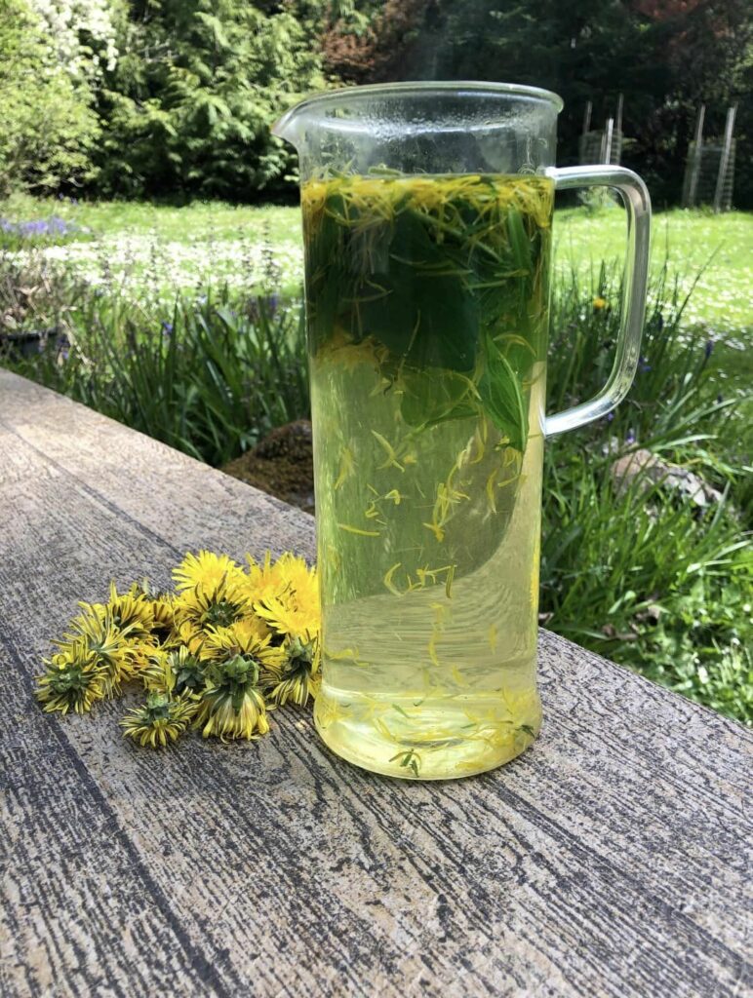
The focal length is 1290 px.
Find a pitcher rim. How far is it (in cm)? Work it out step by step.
Location: (425, 88)
Edges: (272, 126), (557, 94)
Size in the image = sqrt((557 - 272)^2 + (126 - 94)^2) = 287 px
True size ≈ 10.3 cm
Distance = focal length * true size / size in the image = 1290 * 10.3 / 287 = 46.3 cm
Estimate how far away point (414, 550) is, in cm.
48.1
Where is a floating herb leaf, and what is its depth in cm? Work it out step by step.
Location: (503, 397)
Edges: (487, 338), (520, 450)
Size in the image = sqrt((520 - 487)^2 + (450 - 338)^2) = 117 px
True size ≈ 4.3 cm
Distance = focal length * true size / size in the image = 1290 * 4.3 / 117 = 47.4 cm
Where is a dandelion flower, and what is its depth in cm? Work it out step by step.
Location: (233, 702)
Edges: (225, 740), (239, 655)
Size in the image = sqrt((239 - 225)^2 + (740 - 655)^2) = 86 px
True size ≈ 3.5 cm
Distance = focal length * true size / size in the image = 1290 * 3.5 / 86 = 52.5 cm
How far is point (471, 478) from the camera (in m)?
0.477
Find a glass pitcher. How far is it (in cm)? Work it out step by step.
Location: (438, 407)
Edges: (423, 777), (444, 83)
Size in the image = sqrt((444 - 423)^2 + (777 - 83)^2) = 694 px
True size ≈ 25.8 cm
Distance = focal length * true size / size in the image = 1290 * 25.8 / 694 = 48.0 cm
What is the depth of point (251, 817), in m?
0.474
